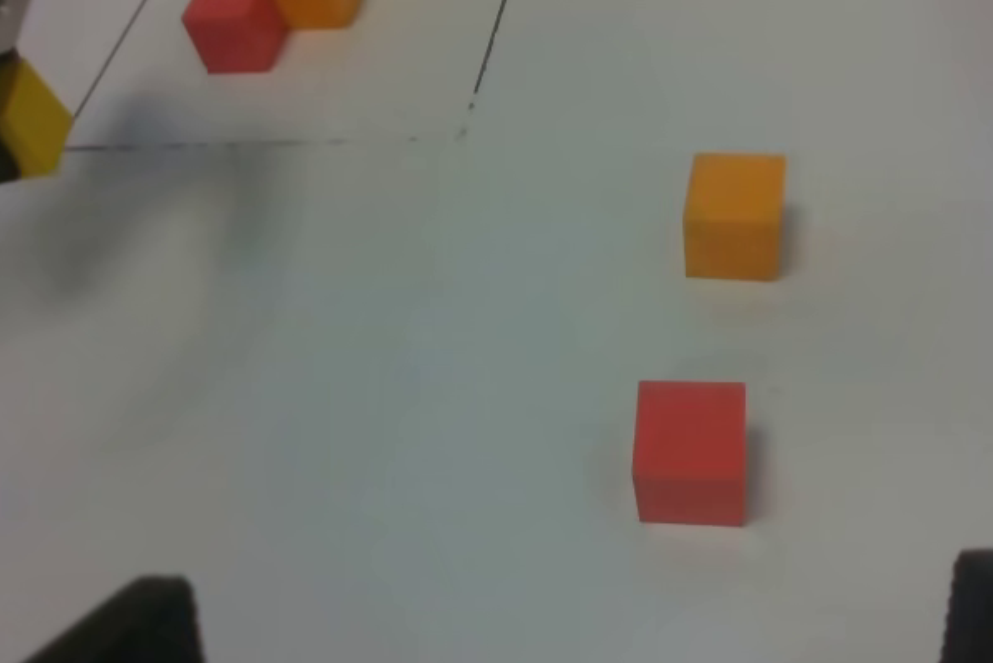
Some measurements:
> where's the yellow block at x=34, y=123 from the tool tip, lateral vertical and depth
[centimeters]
Left 19.4 centimetres, up 0.1 centimetres and forward 32.6 centimetres
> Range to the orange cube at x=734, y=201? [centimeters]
About 43.4 centimetres
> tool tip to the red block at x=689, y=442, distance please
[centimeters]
About 25.3 centimetres
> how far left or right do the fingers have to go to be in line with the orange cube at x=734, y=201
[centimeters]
Right 9.5 centimetres
